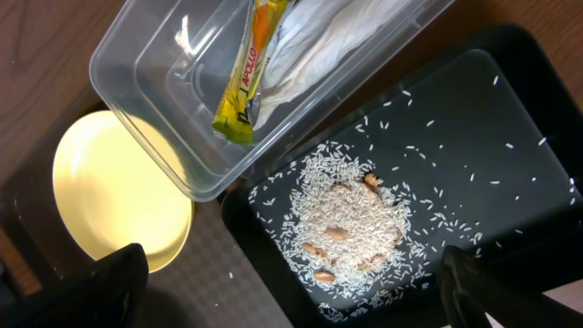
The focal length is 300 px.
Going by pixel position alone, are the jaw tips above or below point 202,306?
Above.
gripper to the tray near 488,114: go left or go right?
Right.
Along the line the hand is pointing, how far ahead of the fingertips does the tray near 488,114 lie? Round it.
0.16 metres.
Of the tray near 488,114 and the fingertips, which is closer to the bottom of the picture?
The fingertips.
